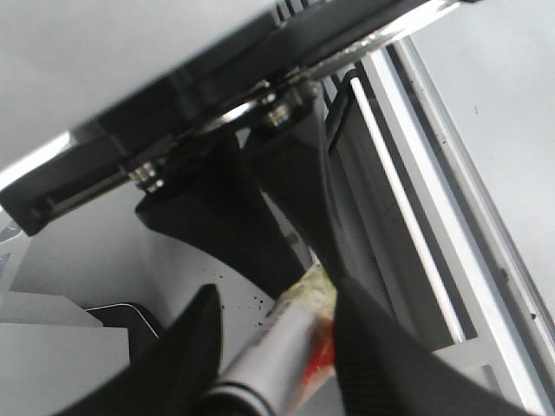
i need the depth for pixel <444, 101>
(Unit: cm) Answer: Depth: 33.0 cm.
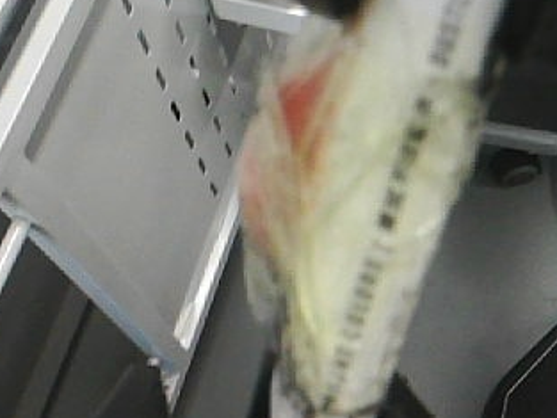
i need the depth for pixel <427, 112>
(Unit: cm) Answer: Depth: 7.1 cm.
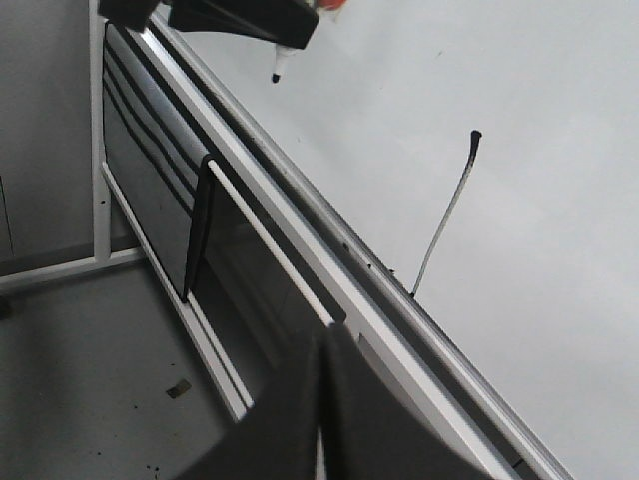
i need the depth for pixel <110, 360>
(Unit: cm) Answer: Depth: 116.8 cm.
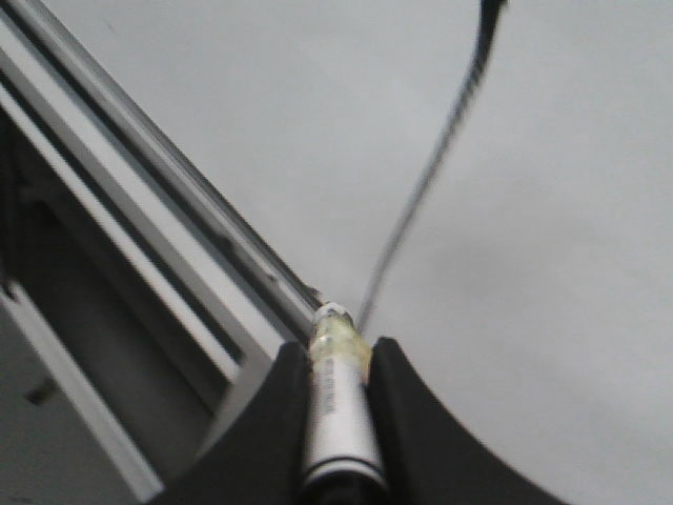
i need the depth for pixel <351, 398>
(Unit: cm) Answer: Depth: 10.4 cm.
